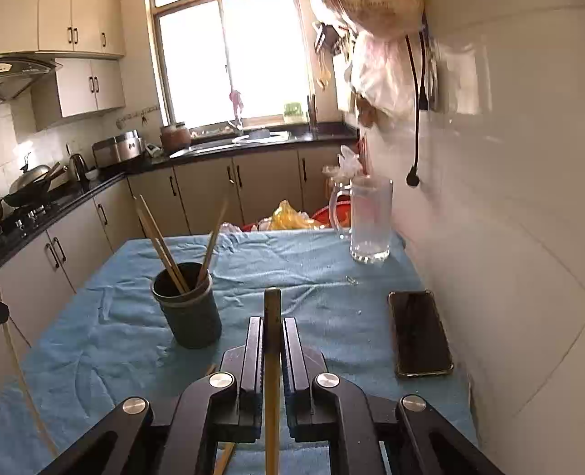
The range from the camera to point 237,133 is 179.8 cm.
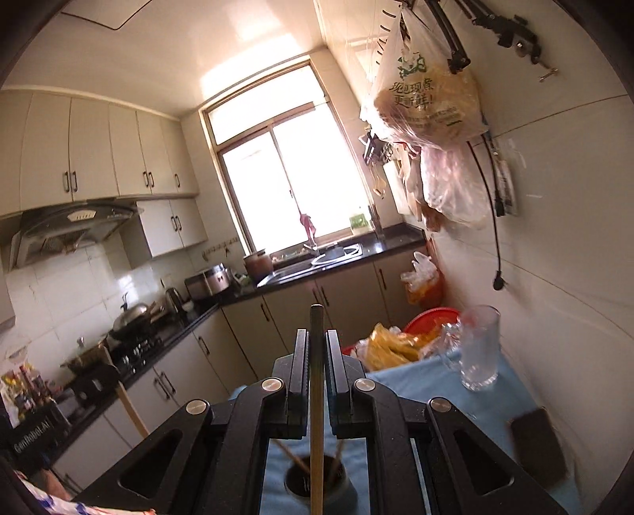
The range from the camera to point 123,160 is 114.2 cm.
